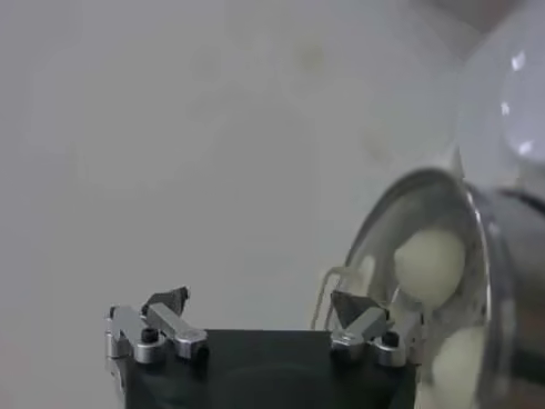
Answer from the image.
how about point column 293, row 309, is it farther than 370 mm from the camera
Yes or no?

yes

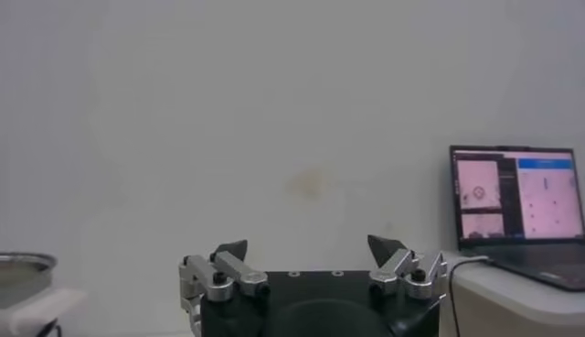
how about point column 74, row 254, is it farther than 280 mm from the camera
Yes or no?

yes

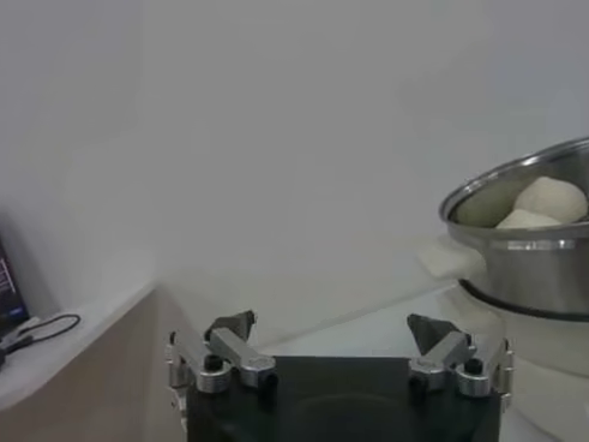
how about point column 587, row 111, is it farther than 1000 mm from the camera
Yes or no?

no

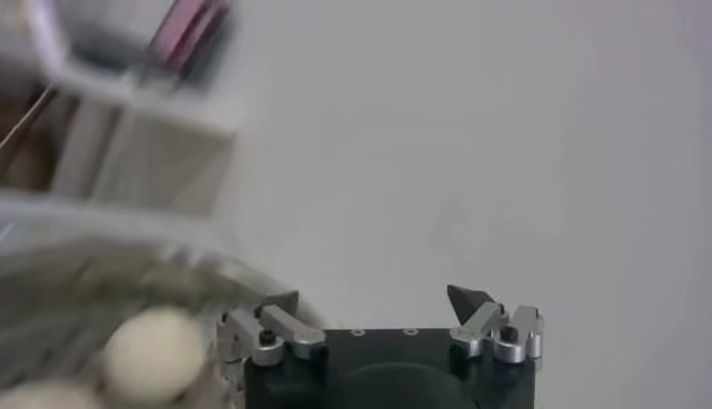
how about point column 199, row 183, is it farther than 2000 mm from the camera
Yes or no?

no

